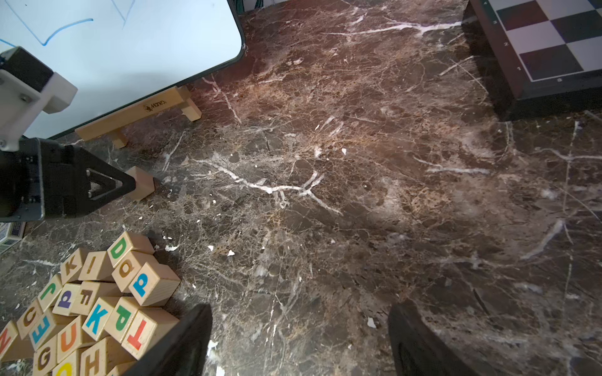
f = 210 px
camera to the spot at pixel x=64, y=29 distance pls
Measure in cm. Round it. Answer in a sentence. -> Measured from the camera, the spot at pixel x=64, y=29 is 26 cm away.
Quick one: the spot at pixel x=432, y=313 or the spot at pixel x=317, y=209, which is farther out from the camera? Answer in a sentence. -> Between the spot at pixel x=317, y=209 and the spot at pixel x=432, y=313, the more distant from the lens is the spot at pixel x=317, y=209.
Check if the spot at pixel x=431, y=205 is closer to camera than the spot at pixel x=259, y=92. Answer yes or no. -> Yes
How far does the camera sit from the spot at pixel x=502, y=111 (cm)? Round it. Answer in a sentence. -> From where the picture was taken, the spot at pixel x=502, y=111 is about 20 cm away.
Give me the depth of the spot at pixel x=406, y=12. Measure in cm. Round it. Answer in a sentence. -> The range from the camera to the spot at pixel x=406, y=12 is 30 cm.
Please estimate how far the spot at pixel x=502, y=111 lies from the spot at pixel x=259, y=92. Measure in cm. Round it. Answer in a sentence. -> The vector from the spot at pixel x=502, y=111 to the spot at pixel x=259, y=92 has a length of 29 cm.
Measure the straight-line distance from the spot at pixel x=317, y=209 to the spot at pixel x=406, y=12. Measure in cm. Round it. Answer in a sentence. -> distance from the spot at pixel x=317, y=209 to the spot at pixel x=406, y=12 is roughly 30 cm
